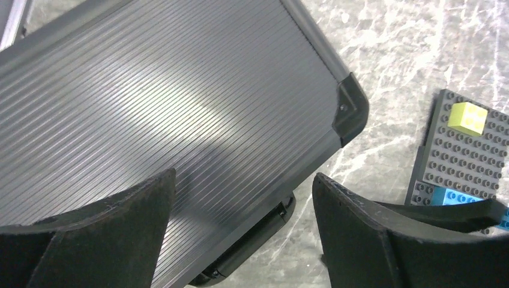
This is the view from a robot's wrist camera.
Input: How much further along its pointing direction must the tool tip go to reach the level of the lime brick (cm)? Roughly is fine.
Output: ~15 cm
Input: For the next grasp on the lime brick, shift left or shift right?
Output: right
